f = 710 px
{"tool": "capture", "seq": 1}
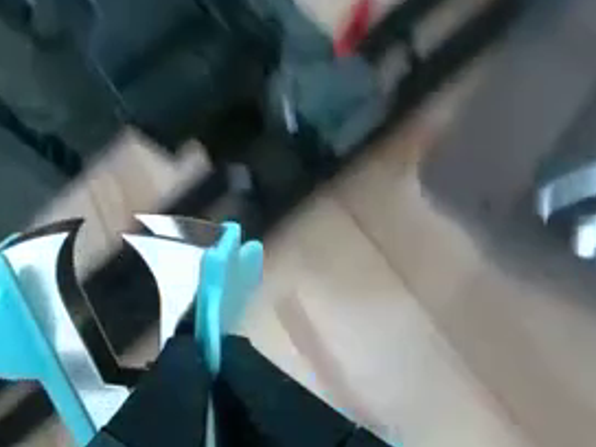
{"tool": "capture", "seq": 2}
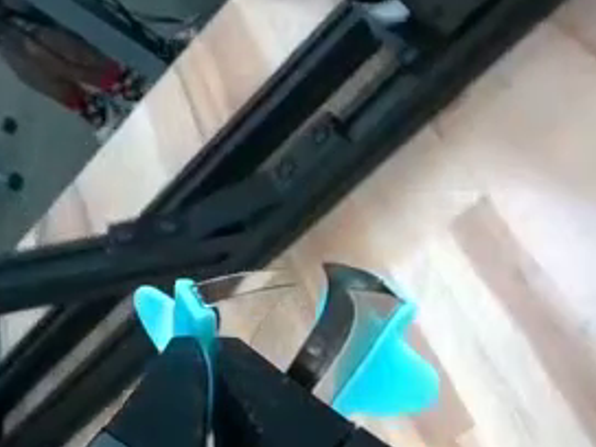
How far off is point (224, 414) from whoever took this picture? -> Approx. 8.9 centimetres.
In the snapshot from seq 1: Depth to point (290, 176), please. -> Approx. 45.3 centimetres.
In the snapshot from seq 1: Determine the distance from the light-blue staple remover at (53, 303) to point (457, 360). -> Approx. 28.4 centimetres.
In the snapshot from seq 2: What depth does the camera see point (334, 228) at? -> Approx. 31.2 centimetres.
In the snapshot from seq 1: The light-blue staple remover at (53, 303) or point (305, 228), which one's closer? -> The light-blue staple remover at (53, 303).
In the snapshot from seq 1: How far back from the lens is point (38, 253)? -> Approx. 12.7 centimetres.
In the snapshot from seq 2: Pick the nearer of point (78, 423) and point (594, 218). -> Point (594, 218).
